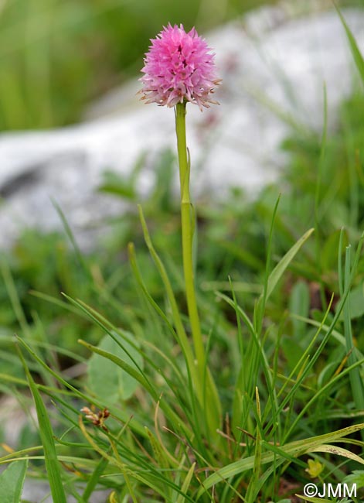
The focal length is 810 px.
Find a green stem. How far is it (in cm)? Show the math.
Pixel: (187, 235)
Endpoints: (180, 103), (201, 374)
Size in pixels = sqrt((201 - 180)^2 + (374 - 103)^2) = 272 px
Real size: about 7.8 cm
Depth = focal length * real size / size in pixels = 810 * 7.8 / 272 = 23.2 cm
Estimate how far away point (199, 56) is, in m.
0.21
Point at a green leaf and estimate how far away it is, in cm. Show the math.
Pixel: (282, 268)
Endpoints: (256, 312), (311, 228)
Size in pixels = sqrt((311 - 256)^2 + (312 - 228)^2) = 100 px
Real size: about 3.1 cm
Depth = focal length * real size / size in pixels = 810 * 3.1 / 100 = 25.1 cm
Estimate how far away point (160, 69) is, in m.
0.21
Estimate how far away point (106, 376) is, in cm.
27.2
